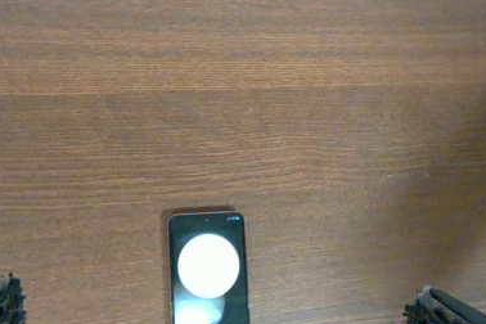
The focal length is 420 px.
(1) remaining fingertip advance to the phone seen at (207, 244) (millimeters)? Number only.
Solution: 239
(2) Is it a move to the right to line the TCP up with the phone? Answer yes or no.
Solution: No
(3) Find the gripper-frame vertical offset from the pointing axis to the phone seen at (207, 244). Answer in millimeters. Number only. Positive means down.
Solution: 166
